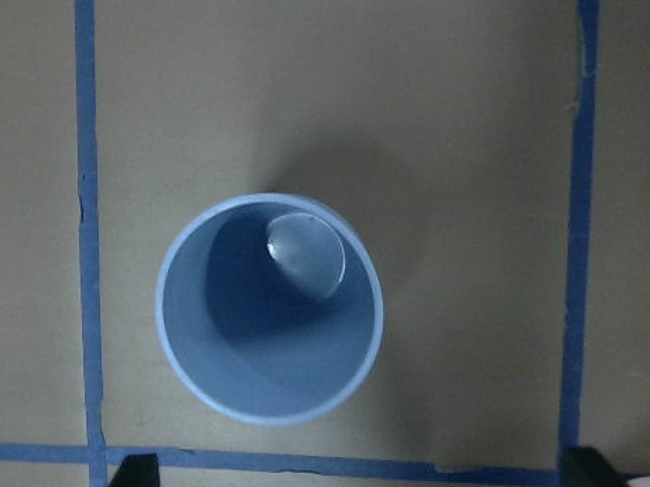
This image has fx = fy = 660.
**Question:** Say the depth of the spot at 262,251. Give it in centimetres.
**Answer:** 32.3 centimetres.

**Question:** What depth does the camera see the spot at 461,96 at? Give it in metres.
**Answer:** 0.311 metres.

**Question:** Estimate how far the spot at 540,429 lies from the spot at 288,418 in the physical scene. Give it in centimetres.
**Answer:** 16.0 centimetres.

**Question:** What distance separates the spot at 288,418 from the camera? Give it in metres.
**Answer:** 0.229 metres.

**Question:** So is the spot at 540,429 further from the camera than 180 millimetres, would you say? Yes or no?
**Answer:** Yes.

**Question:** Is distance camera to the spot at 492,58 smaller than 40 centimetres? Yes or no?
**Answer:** Yes.

